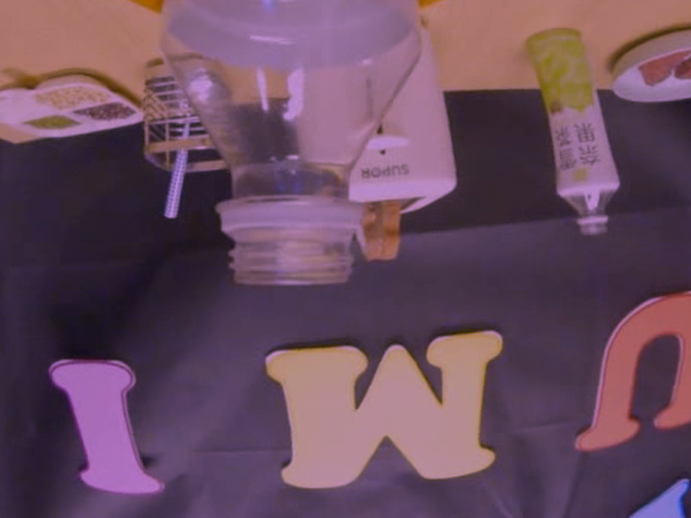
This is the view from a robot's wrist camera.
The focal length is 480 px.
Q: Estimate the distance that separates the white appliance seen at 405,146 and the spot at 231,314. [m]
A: Roughly 0.417 m
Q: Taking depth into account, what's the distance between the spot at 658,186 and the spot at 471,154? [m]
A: Roughly 0.321 m
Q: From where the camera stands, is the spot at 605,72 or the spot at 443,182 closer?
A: The spot at 443,182
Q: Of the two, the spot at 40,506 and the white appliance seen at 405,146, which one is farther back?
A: The spot at 40,506
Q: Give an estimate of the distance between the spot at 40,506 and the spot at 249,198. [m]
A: Roughly 1.008 m
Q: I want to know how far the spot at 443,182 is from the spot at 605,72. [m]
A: Roughly 0.360 m
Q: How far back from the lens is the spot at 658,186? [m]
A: Roughly 0.618 m
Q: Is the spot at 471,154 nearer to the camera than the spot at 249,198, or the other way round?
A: The spot at 249,198
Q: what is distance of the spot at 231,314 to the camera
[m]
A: Roughly 0.657 m
